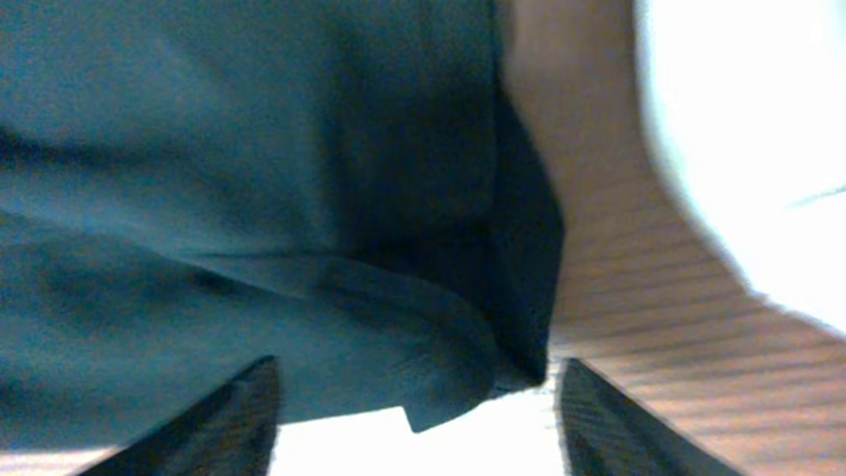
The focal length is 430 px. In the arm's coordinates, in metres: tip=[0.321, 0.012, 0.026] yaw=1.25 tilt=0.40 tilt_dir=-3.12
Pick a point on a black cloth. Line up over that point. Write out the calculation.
Black cloth: pixel (278, 200)
Going straight down, the gripper lands at: (437, 341)
Gap right in the picture ≈ -0.052 m
Gap up in the picture ≈ 0.044 m
Picture right, in the arm's axes = (cos(yaw), sin(yaw)) = (cos(1.25), sin(1.25)) = (0.315, 0.949)
Picture up, in the arm's axes = (-sin(yaw), cos(yaw)) = (-0.949, 0.315)
Move = gap right · picture right + gap up · picture up = -0.052 · (0.315, 0.949) + 0.044 · (-0.949, 0.315) = (-0.058, -0.035) m
New position = tip + move = (0.321, 0.012) + (-0.058, -0.035) = (0.263, -0.023) m
Distance to move = √((-0.058)² + (-0.035)²) = 0.068 m
Lined up already (within 0.02 m)? 0.068 ≥ 0.02, so no
